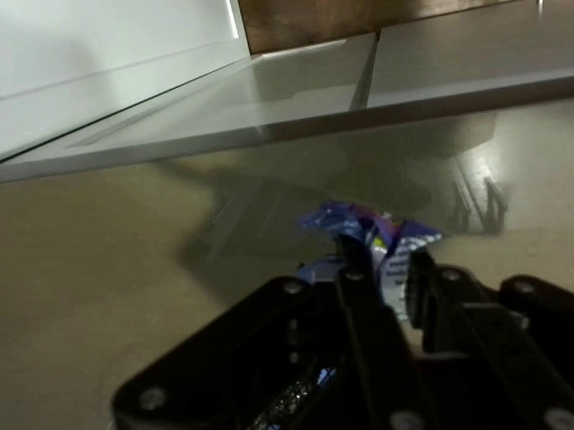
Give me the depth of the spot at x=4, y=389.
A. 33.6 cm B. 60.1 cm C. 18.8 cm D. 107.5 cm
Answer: A
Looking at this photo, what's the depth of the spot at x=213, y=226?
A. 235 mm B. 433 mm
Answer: A
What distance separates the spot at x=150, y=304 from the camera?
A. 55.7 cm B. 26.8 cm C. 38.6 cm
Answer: B
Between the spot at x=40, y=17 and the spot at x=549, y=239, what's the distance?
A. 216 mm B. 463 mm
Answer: B
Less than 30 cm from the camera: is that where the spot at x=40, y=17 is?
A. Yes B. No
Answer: B
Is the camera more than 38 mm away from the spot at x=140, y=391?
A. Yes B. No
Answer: A
